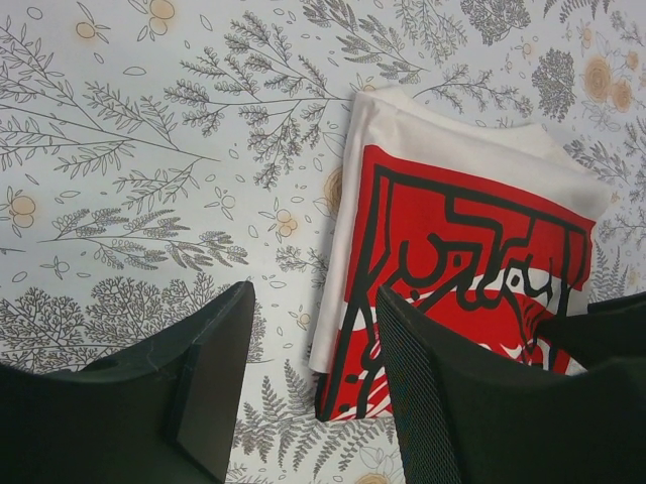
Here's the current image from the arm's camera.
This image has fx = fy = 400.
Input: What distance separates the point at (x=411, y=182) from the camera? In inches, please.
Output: 10.6 inches
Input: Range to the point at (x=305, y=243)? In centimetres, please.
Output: 26.7 centimetres
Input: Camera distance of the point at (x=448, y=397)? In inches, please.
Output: 2.6 inches
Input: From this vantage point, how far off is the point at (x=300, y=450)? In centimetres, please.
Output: 28.0 centimetres
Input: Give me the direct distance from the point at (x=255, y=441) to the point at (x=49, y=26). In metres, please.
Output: 0.270 metres
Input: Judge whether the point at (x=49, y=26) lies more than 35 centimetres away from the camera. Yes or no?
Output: No
